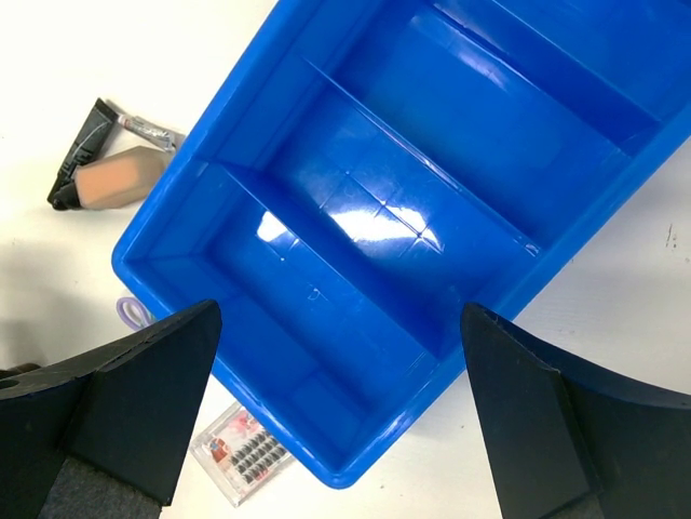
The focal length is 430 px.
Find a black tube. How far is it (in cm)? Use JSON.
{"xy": [94, 132], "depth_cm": 34.2}
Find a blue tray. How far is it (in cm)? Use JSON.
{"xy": [400, 161], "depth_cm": 29.1}
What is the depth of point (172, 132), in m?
0.34
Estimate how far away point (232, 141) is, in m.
0.26
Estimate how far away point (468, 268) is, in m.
0.28
